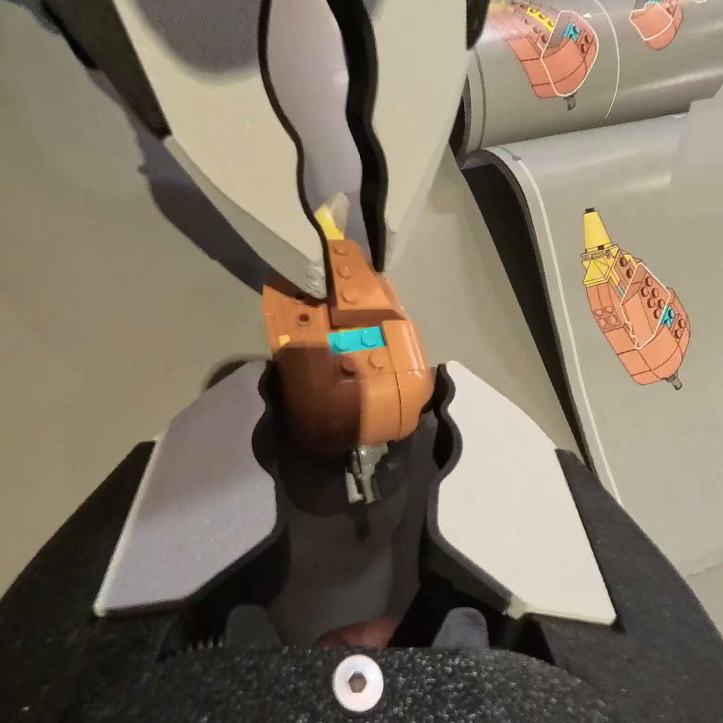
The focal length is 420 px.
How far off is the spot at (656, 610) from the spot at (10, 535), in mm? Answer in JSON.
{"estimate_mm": 164}
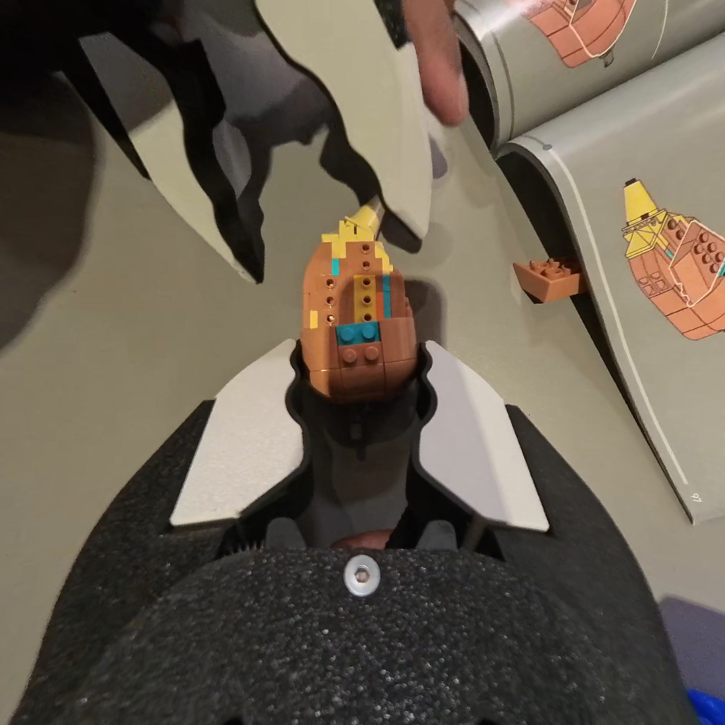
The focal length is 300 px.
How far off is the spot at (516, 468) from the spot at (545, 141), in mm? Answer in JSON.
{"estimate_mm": 130}
